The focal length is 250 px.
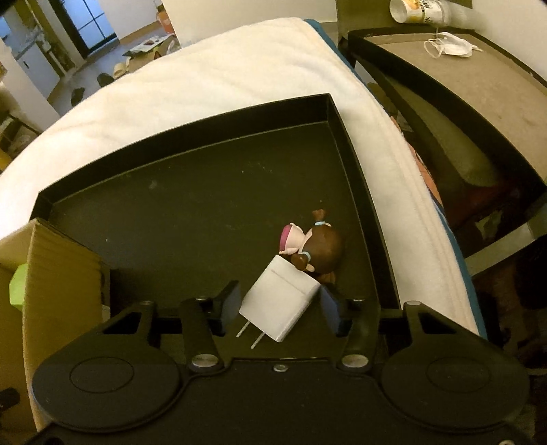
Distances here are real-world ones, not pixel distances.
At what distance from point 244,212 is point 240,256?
3.5 centimetres

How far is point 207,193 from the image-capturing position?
208mm

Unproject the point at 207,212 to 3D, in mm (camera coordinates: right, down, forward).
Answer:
(-60, -11, 200)

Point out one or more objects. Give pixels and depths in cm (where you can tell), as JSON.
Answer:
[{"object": "brown-haired figurine", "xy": [314, 244], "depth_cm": 15.0}, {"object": "face mask", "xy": [447, 46], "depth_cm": 28.9}, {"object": "cardboard box", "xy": [58, 267]}, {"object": "dark side table", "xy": [461, 113], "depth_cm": 20.1}, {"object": "white plug charger", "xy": [280, 301], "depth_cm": 14.6}, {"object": "toppled cup", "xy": [421, 12]}]

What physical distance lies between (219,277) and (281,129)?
0.461 feet

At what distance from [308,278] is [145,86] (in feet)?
1.216

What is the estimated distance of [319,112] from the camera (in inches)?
8.36

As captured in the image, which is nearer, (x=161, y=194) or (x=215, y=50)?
(x=161, y=194)

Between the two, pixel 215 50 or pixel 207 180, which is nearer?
pixel 207 180

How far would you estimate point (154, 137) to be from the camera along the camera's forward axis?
21.2 centimetres

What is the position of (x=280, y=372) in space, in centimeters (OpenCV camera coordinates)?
(0.0, 3.4, 5.2)

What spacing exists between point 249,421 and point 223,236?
0.521 ft

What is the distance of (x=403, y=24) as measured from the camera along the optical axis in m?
0.343

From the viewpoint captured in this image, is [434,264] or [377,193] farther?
[377,193]

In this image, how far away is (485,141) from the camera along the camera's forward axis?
189 millimetres

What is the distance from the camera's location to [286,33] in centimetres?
29.9

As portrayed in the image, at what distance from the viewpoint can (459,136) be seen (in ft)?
0.703

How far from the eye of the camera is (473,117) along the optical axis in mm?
189
